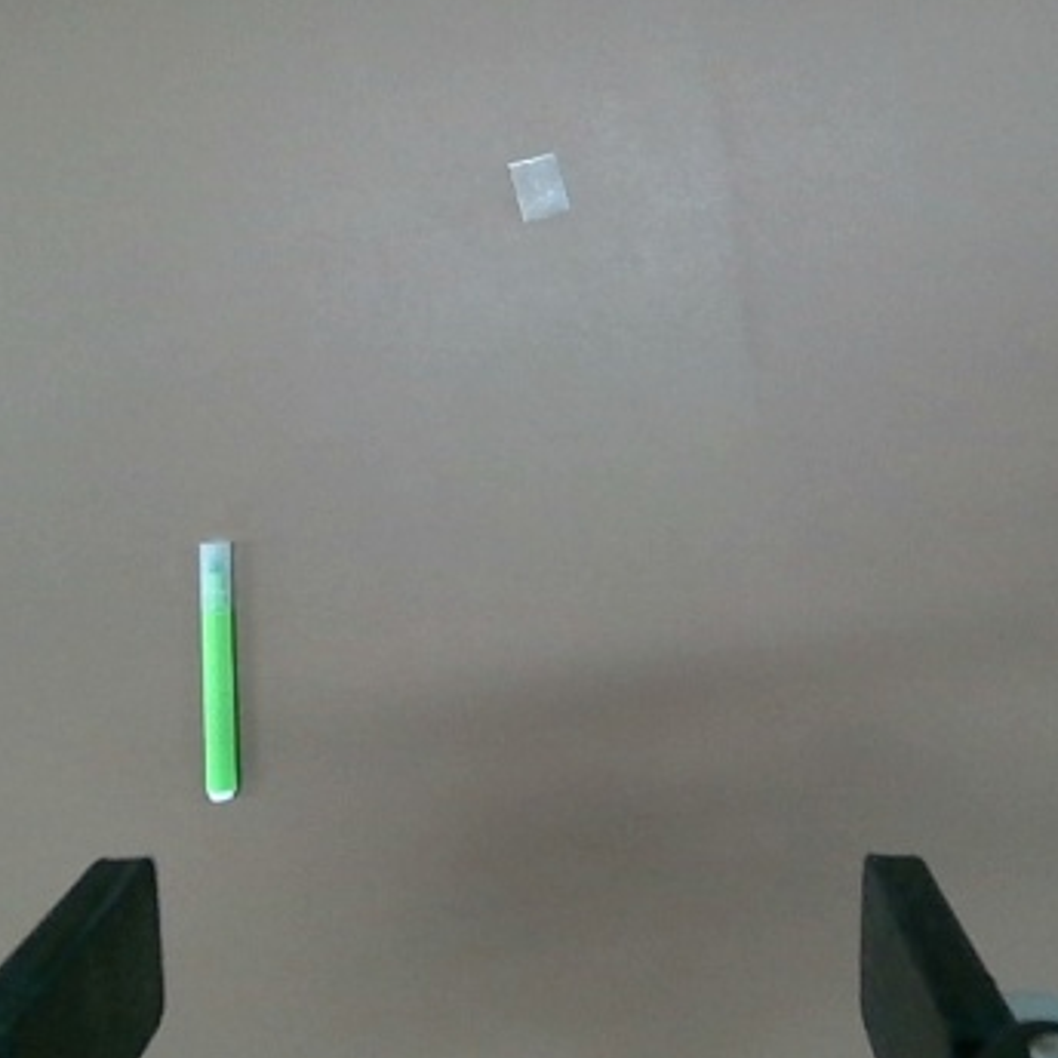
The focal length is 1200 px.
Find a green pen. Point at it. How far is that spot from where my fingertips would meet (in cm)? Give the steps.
Where the fingertips would meet: at (513, 882), depth ≈ 16.4 cm
Green pen: at (219, 616), depth ≈ 58.8 cm
Ahead = object depth − fingertip depth = 58.8 − 16.4 = 42.4 cm
Right of the fingertips ≈ -17.1 cm
Down from the fingertips ≈ 2.9 cm
Distance = √(ahead² + right² + down²) = √(42.4² + (-17.1)² + 2.9²) = 45.8 cm
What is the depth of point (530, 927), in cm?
58.4
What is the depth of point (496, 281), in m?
0.580
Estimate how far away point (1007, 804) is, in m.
0.575
